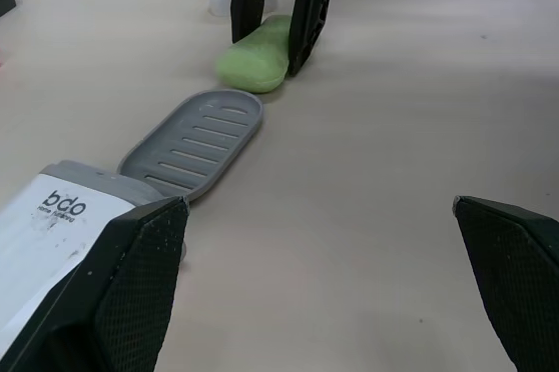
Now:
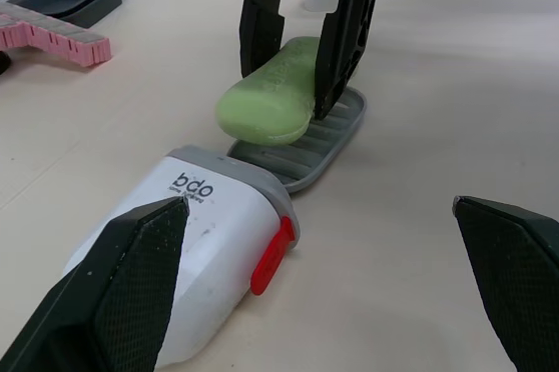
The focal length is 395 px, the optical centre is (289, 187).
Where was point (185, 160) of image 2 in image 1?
[59, 177]
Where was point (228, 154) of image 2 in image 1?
[119, 167]
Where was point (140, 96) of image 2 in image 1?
[30, 108]
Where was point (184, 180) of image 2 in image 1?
[56, 198]
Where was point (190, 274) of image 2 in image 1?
hidden
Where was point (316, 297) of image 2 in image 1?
[202, 309]
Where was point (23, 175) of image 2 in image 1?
out of view
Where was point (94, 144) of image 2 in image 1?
out of view
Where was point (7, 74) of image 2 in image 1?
out of view
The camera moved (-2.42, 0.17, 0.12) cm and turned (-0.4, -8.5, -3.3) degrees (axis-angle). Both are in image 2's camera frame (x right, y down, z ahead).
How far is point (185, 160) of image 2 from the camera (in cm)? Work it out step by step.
Match in image 1: (59, 177)
Lens distortion: small
With the camera's turn undone = (59, 177) rotated by (0.4, 8.5, 3.3) degrees = (133, 164)
Parallax in x = 133 − 185 = -52 px
Pixels from centre = 133 − 289 = -156 px
Depth = (focal length × move right − pixels from centre × move ahead) ÷ parallax = (395 × (-2.42) − (-156) × 0.12) ÷ (-52) = (-955.9 − (-18.72)) ÷ (-52) = -937.18 ÷ (-52) = 18.0 cm
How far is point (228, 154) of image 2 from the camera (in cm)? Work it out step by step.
Match in image 1: (119, 167)
Lens distortion: small
With the camera's turn undone = (119, 167) rotated by (0.4, 8.5, 3.3) degrees = (186, 158)
Parallax in x = 186 − 228 = -42 px
Pixels from centre = 186 − 289 = -103 px
Depth = (focal length × move right − pixels from centre × move ahead) ÷ parallax = (395 × (-2.42) − (-103) × 0.12) ÷ (-42) = (-955.9 − (-12.36)) ÷ (-42) = -943.54 ÷ (-42) = 22.5 cm
